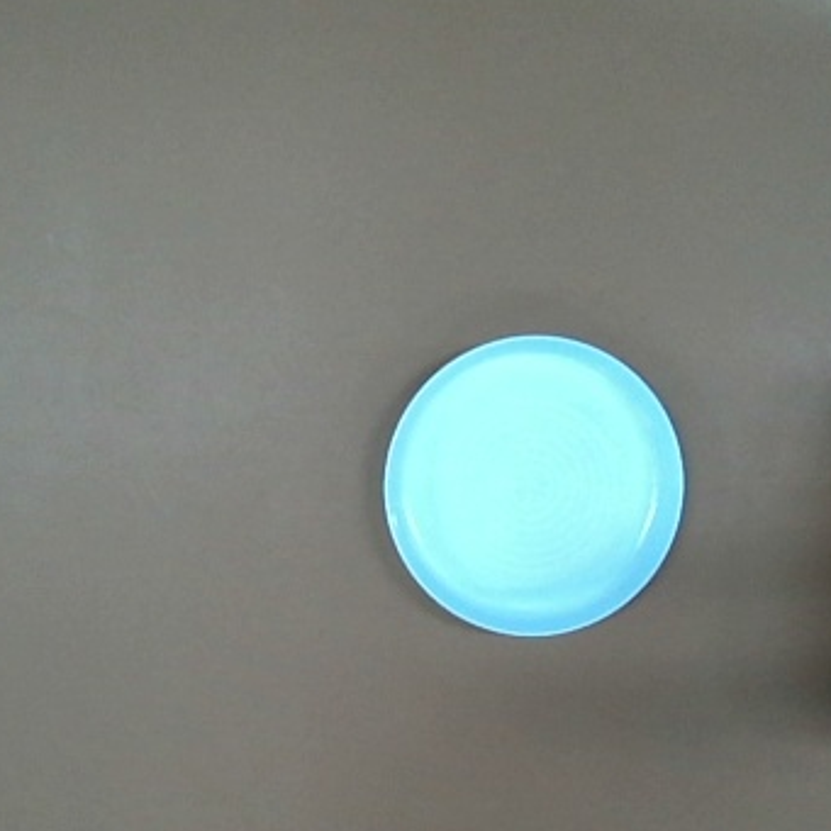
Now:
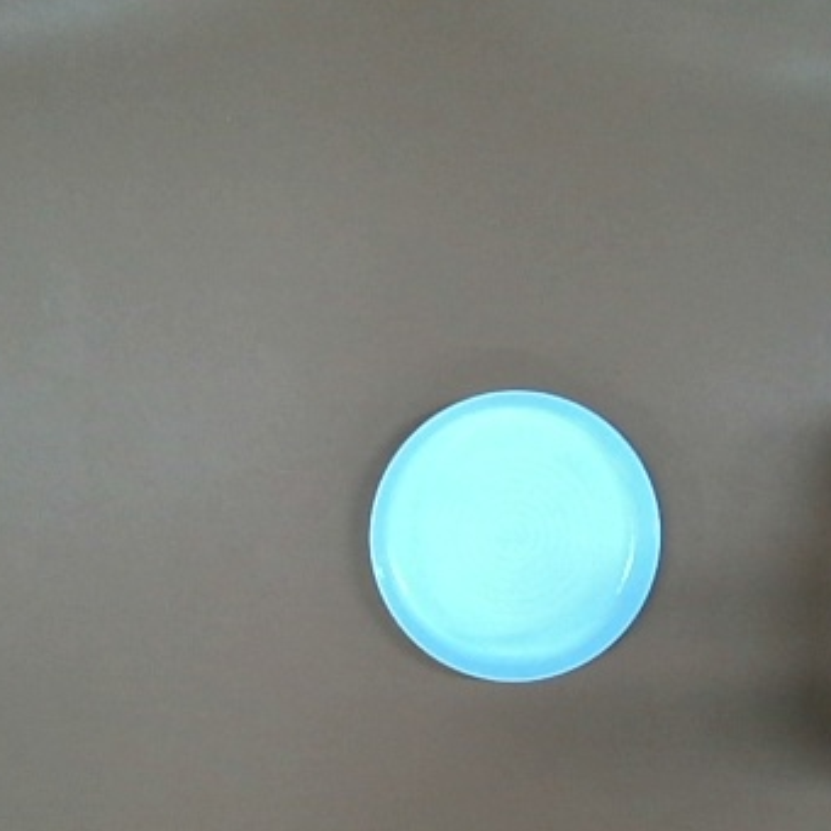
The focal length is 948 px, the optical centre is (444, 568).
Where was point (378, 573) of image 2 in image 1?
[393, 523]
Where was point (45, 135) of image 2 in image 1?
[50, 59]
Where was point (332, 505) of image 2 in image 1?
[346, 452]
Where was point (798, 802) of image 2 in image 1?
[816, 764]
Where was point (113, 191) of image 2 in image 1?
[121, 120]
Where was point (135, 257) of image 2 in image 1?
[144, 190]
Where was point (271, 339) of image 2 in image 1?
[284, 279]
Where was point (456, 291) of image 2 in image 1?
[477, 230]
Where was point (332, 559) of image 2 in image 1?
[345, 507]
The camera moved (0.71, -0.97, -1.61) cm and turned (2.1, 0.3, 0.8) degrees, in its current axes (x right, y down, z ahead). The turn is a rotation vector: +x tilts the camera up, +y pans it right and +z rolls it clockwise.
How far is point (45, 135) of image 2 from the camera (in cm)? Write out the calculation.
Match in image 1: (50, 59)
Lens distortion: small
Without the rotation = (50, 59) rotated by (-2.1, -0.3, -0.8) degrees = (45, 107)
Shift in y = 107 - 135 = -28 px
Pixels from centre = 107 - 568 = -461 px
Depth = (focal length × move down - pixels from centre × move ahead) / shift = (948 × (-0.97) - (-461) × (-1.61)) / (-28) = (-919.56 - 742.21) / (-28) = -1661.77 / (-28) = 59.3 cm
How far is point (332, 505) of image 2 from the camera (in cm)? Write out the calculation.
Match in image 1: (346, 452)
Lens distortion: small
Without the rotation = (346, 452) rotated by (-2.1, -0.3, -0.8) degrees = (340, 488)
Shift in y = 488 - 505 = -17 px
Pixels from centre = 488 - 568 = -80 px
Depth = (focal length × move down - pixels from centre × move ahead) / shift = (948 × (-0.97) - (-80) × (-1.61)) / (-17) = (-919.56 - 128.8) / (-17) = -1048.36 / (-17) = 61.7 cm
